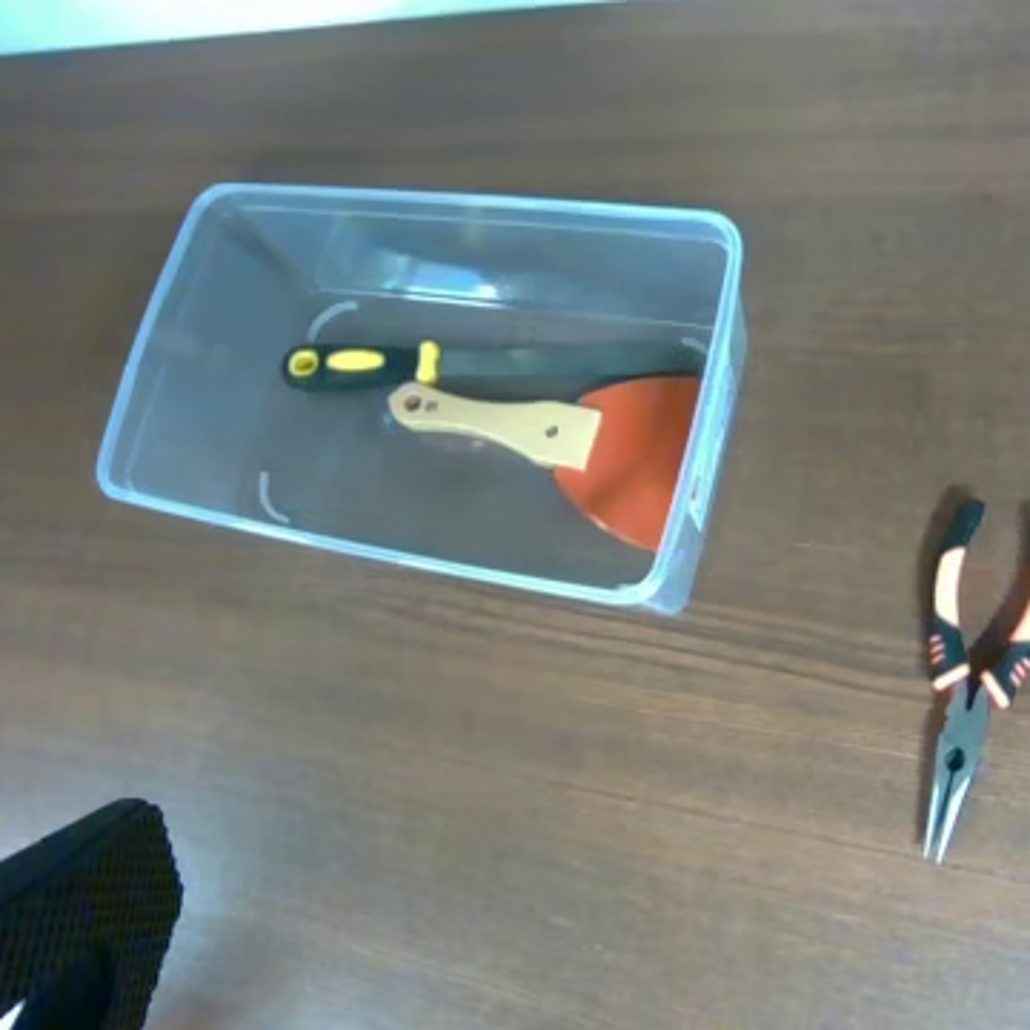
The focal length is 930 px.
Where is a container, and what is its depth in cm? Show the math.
Location: (304, 261)
Edges: (390, 563), (462, 195)
Span in pixels = √((462 - 390)² + (563 - 195)²) = 375 px
True span ≈ 20.8 cm
Depth = focal length · true span / span in pixels = 930 · 20.8 / 375 = 51.6 cm
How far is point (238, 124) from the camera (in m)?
0.671
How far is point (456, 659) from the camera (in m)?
0.507
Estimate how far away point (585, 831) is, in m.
0.464
